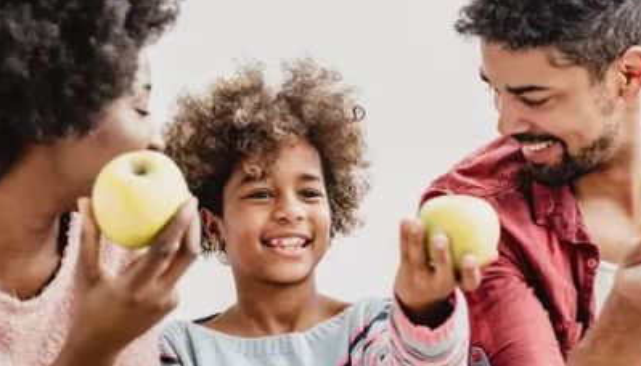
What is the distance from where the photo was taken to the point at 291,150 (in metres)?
1.48

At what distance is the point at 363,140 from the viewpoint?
1632 millimetres

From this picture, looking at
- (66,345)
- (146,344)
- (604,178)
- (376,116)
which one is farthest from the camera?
(376,116)

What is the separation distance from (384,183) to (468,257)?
3.10ft

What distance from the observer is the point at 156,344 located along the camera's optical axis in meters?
1.33

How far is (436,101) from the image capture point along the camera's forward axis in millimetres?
2060

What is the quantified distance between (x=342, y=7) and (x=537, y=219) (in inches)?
27.4

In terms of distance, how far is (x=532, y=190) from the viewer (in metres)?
1.48

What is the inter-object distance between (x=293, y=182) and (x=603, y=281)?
413 mm

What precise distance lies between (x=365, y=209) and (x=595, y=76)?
626 mm

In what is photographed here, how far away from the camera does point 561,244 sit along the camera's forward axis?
4.75 ft

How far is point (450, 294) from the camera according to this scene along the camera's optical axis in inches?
44.8

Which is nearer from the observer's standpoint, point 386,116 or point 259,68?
point 259,68

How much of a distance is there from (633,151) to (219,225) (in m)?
0.56

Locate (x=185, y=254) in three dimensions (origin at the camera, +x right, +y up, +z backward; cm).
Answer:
(-12, -6, -100)

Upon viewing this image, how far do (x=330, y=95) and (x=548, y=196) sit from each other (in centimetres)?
33

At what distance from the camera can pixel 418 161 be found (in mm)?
2045

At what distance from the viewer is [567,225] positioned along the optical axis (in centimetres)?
145

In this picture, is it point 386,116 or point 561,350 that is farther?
point 386,116

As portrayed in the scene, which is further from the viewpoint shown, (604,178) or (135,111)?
(604,178)

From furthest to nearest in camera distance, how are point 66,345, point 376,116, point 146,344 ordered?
point 376,116 > point 146,344 > point 66,345

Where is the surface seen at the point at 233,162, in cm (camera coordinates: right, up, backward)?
(-12, 3, -152)

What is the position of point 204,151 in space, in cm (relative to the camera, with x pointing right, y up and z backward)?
(-16, 4, -153)
